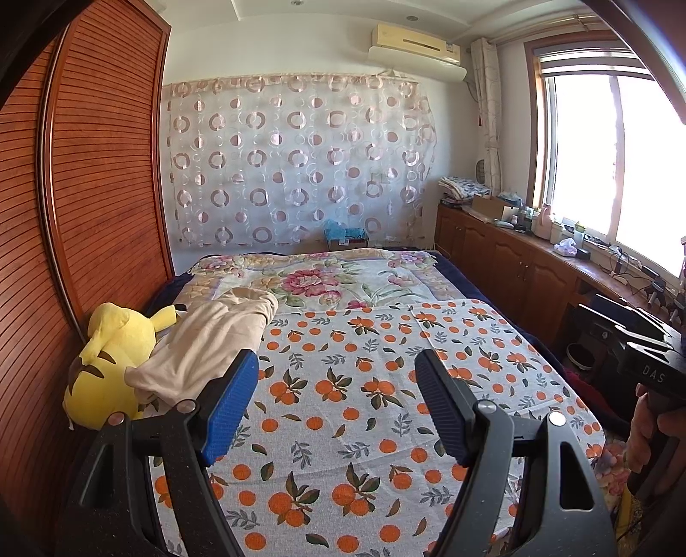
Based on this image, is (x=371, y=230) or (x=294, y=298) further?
(x=371, y=230)

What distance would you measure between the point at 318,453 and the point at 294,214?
199.8cm

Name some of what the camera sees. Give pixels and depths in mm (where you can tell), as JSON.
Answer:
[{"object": "orange-print sheet", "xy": [352, 411], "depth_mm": 312}, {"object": "louvred wooden wardrobe", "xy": [99, 193]}, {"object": "floral blanket", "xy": [309, 279], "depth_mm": 1246}, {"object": "bed", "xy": [492, 342], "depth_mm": 434}, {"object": "window", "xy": [608, 158]}]

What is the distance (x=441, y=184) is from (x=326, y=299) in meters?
1.656

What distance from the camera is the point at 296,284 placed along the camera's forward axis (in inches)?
46.92

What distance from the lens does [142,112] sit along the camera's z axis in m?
0.708

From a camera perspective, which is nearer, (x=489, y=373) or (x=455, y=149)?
(x=489, y=373)

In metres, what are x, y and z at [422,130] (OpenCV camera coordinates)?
(0.739, -1.342, 1.881)

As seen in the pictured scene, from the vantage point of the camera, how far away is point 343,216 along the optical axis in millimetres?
2141

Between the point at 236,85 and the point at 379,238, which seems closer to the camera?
the point at 236,85

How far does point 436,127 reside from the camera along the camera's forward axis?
1891 mm

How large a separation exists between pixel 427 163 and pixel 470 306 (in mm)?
1898

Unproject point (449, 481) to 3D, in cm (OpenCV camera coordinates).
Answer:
(12.4, 21.1, 21.2)

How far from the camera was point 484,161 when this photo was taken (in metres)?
1.840

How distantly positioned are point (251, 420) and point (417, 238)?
7.438ft

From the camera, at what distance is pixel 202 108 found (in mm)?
1524

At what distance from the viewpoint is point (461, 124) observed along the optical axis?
1.895 meters

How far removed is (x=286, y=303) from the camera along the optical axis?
3.404 feet
